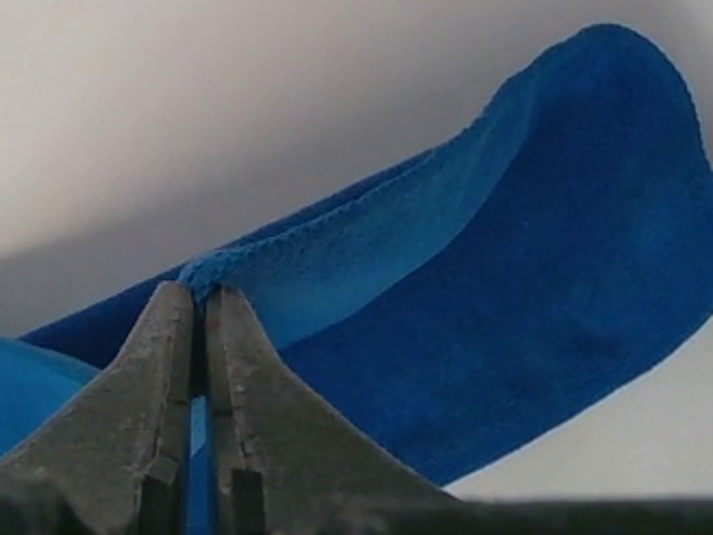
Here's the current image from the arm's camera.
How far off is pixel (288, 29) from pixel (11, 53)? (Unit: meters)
0.136
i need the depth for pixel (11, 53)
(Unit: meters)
0.387
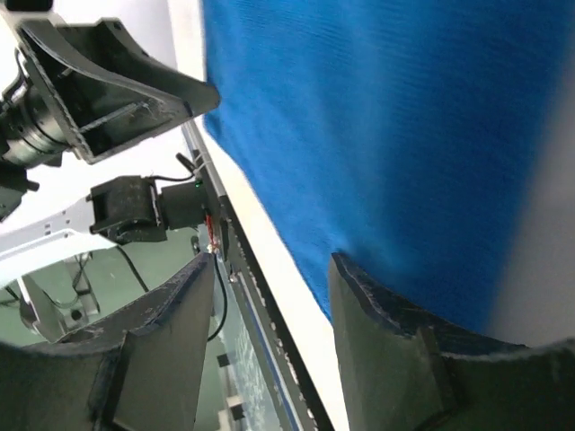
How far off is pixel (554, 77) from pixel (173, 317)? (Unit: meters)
0.087
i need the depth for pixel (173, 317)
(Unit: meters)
0.086
